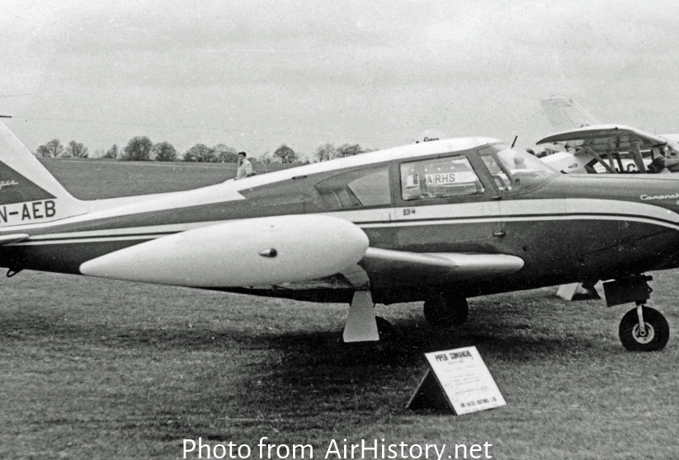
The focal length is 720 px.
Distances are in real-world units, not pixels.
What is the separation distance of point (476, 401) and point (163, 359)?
319cm

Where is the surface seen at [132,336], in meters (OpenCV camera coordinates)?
(-2.27, 1.17, 7.91)

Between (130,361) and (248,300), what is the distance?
3.39m

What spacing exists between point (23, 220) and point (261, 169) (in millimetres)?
19606

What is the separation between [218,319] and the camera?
8.90 m

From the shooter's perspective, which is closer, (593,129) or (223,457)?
(223,457)

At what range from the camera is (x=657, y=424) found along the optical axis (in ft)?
15.8

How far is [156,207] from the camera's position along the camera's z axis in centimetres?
754

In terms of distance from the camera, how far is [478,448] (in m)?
4.46

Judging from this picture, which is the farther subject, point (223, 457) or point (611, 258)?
point (611, 258)

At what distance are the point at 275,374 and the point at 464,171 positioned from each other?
8.59ft

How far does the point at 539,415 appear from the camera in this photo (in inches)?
199

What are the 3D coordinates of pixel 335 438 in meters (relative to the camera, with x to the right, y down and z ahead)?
(-0.03, 1.36, 4.68)

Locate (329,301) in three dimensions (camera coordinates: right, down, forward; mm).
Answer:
(-98, 708, 7157)

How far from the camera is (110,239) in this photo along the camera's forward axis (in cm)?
758

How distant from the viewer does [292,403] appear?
18.0 ft

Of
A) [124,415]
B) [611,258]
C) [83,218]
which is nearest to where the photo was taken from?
[124,415]

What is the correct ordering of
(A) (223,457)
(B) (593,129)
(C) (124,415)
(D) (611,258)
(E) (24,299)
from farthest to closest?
(B) (593,129) → (E) (24,299) → (D) (611,258) → (C) (124,415) → (A) (223,457)

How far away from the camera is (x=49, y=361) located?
678 centimetres

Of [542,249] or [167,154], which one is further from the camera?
[167,154]

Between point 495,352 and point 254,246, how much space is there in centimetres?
349

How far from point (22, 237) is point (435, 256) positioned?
4.67m

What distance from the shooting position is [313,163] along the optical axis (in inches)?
297
